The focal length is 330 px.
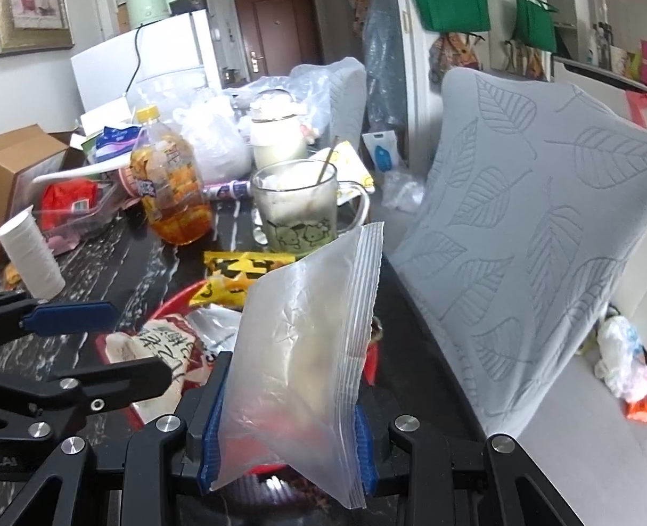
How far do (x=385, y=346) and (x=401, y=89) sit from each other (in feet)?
6.586

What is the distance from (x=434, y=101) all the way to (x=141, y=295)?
77.26 inches

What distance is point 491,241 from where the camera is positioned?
0.451m

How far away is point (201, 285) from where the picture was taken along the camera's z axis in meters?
0.267

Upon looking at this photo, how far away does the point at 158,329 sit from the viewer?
191mm

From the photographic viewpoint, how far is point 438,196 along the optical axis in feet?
1.873

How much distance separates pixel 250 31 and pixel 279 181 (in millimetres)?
3763

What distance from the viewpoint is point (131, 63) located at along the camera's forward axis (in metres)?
0.786

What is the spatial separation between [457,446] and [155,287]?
1.251 feet

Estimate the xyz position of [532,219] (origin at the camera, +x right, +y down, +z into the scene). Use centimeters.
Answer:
(29.1, -6.2, 38.6)

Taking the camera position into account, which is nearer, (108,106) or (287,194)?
(287,194)

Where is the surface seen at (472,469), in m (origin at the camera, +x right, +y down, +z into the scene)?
(0.038, 0.049, 0.063)

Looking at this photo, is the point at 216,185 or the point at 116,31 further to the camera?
the point at 116,31

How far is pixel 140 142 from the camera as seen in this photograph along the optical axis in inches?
14.35

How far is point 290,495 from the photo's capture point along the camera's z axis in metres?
0.173

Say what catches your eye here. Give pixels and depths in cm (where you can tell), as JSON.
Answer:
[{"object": "white paper cup", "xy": [29, 257], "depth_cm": 32.2}, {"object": "clear zip bag", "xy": [305, 337]}, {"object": "basket", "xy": [172, 301], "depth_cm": 25.2}]

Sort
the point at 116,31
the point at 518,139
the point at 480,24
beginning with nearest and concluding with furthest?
1. the point at 518,139
2. the point at 116,31
3. the point at 480,24

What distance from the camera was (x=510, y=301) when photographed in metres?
0.409
